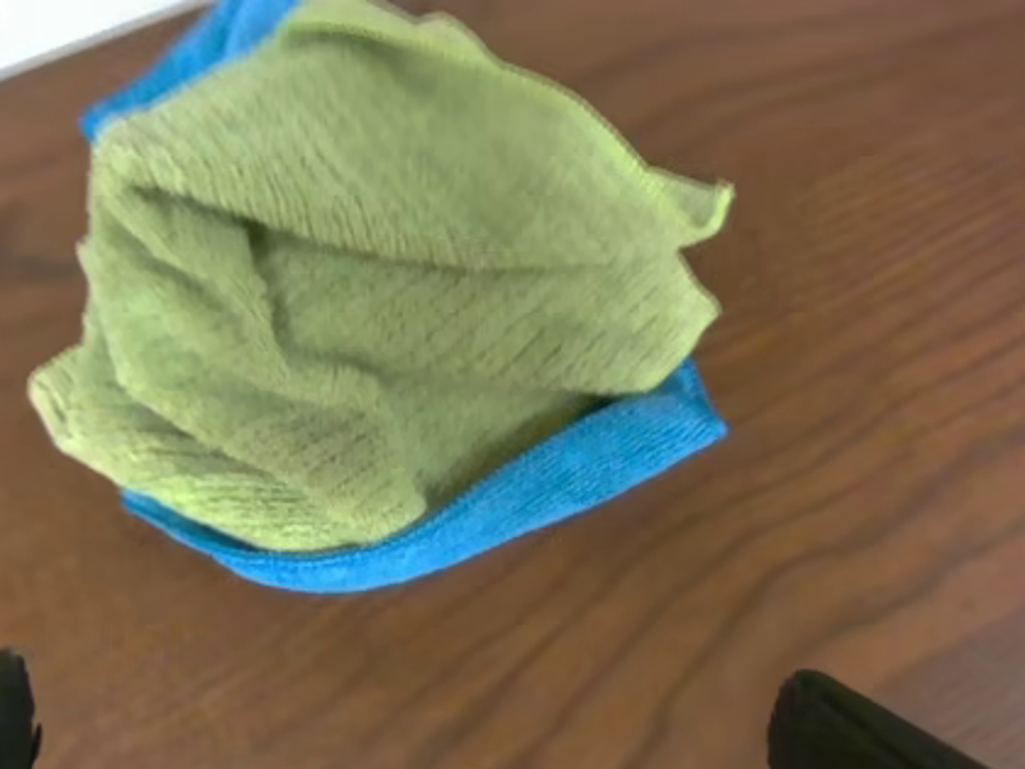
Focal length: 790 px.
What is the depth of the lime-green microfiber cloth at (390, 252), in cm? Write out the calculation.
Real size ≈ 17.2 cm
Edges: (220, 530), (506, 64)
Size in the image = sqrt((506 - 220)^2 + (530 - 64)^2) = 547 px
Distance = focal length * real size / size in the image = 790 * 17.2 / 547 = 24.8 cm
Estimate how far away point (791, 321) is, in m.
0.280
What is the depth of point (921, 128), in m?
0.304
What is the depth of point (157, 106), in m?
0.238
